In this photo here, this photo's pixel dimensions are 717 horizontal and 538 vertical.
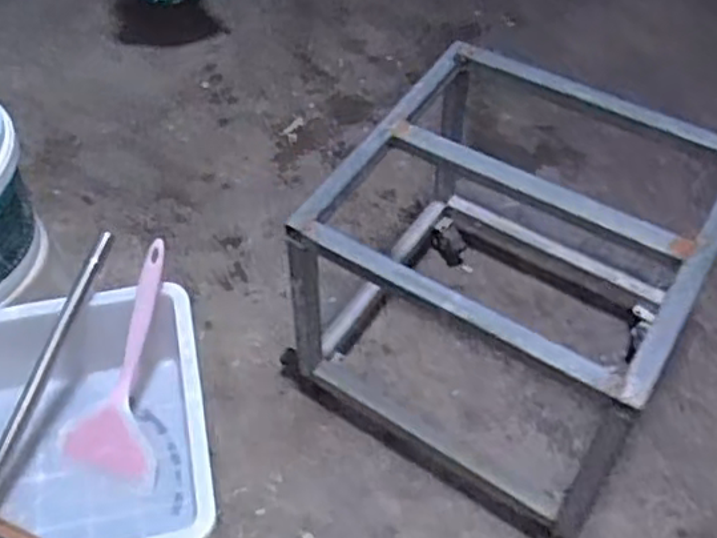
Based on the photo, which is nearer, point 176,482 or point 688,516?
point 176,482

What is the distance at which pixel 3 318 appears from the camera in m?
0.811

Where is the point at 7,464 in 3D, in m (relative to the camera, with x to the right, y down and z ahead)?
(-0.362, 0.199, 0.821)

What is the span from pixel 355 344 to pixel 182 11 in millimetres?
976

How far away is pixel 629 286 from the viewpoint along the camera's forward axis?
4.092ft

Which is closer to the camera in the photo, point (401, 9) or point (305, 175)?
point (305, 175)

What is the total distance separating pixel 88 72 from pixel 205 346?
728 mm

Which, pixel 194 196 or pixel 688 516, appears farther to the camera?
pixel 194 196

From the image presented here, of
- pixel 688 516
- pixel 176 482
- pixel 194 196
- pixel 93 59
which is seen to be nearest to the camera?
pixel 176 482

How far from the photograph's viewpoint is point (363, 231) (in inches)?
53.40

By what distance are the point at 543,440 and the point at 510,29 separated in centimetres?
92.4

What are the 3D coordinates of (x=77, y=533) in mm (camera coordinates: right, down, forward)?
(-272, 252, 780)

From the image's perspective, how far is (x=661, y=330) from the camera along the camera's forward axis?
2.644 feet

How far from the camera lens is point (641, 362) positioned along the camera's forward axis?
78.7cm

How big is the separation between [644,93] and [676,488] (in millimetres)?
800

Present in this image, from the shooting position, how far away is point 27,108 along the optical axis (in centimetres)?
157.2

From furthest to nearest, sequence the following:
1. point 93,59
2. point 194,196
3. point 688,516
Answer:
1. point 93,59
2. point 194,196
3. point 688,516

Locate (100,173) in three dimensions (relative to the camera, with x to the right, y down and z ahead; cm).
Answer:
(-48.4, -17.8, 146.1)

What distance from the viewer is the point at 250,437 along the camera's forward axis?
1144 millimetres

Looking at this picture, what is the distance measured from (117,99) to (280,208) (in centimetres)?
43.8

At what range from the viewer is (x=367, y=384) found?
45.99 inches

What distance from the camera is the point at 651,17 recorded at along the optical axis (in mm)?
1720

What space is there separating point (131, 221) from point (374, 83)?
578 mm
